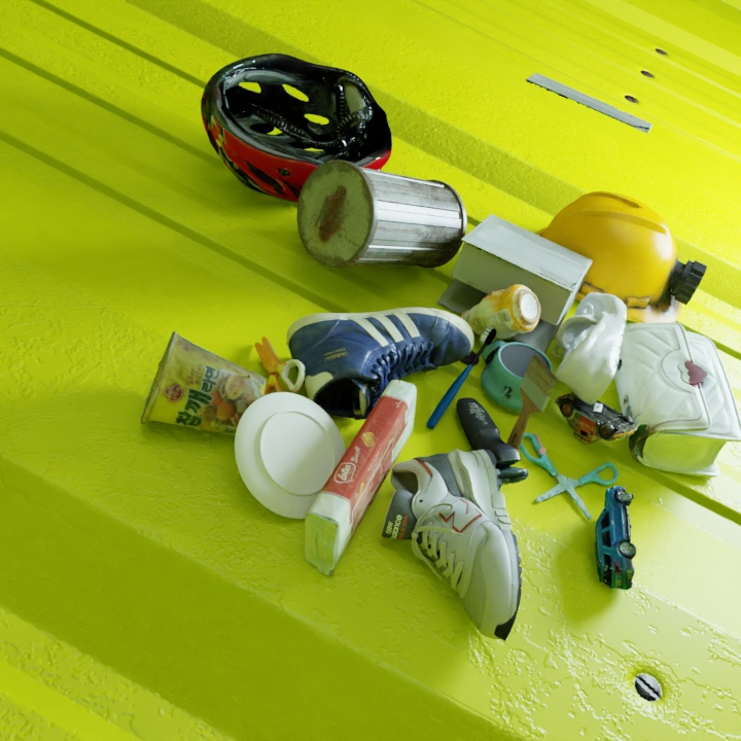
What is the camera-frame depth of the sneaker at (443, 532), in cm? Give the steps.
Edges: (456, 449), (505, 639)
True size across the line of sight ≈ 20.0 cm
Apparent size = √((505 − 456)² + (639 − 449)²) = 196 px
Focal length ≈ 940 px
Distance from the camera = focal length × true size / apparent size = 940 × 20.0 / 196 = 95.9 cm
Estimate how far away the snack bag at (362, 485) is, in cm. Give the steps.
Edges: (411, 383), (308, 562)
True size across the line of sight ≈ 21.6 cm
Apparent size = √((411 − 308)² + (562 − 383)²) = 207 px
Distance from the camera = focal length × true size / apparent size = 940 × 21.6 / 207 = 98.1 cm
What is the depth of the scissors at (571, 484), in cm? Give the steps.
Edges: (521, 446), (616, 481)
True size across the line of sight ≈ 12.1 cm
Apparent size = √((616 − 521)² + (481 − 446)²) = 101 px
Distance from the camera = focal length × true size / apparent size = 940 × 12.1 / 101 = 112.6 cm
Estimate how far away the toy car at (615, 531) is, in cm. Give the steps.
Edges: (616, 485), (616, 588)
True size across the line of sight ≈ 11.4 cm
Apparent size = 588 − 485 = 103 px
Distance from the camera = focal length × true size / apparent size = 940 × 11.4 / 103 = 104.0 cm
